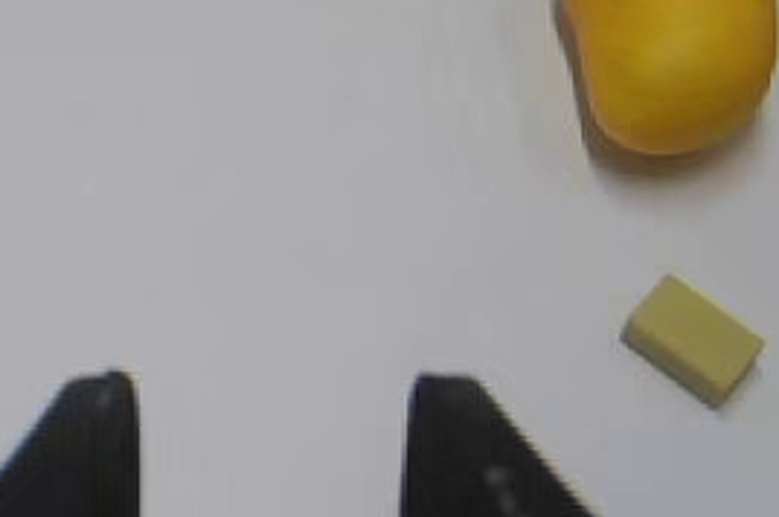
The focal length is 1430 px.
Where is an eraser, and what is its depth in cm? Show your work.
Pixel: (690, 338)
Edge pixels: (666, 373), (716, 306)
Size in the image = √((716 − 666)² + (373 − 306)²) = 84 px
Actual size ≈ 2.4 cm
Distance from the camera = focal length × actual size / size in the image = 1430 × 2.4 / 84 = 40.9 cm
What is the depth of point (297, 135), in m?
0.451
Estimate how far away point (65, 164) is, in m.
0.442
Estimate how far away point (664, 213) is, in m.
0.432
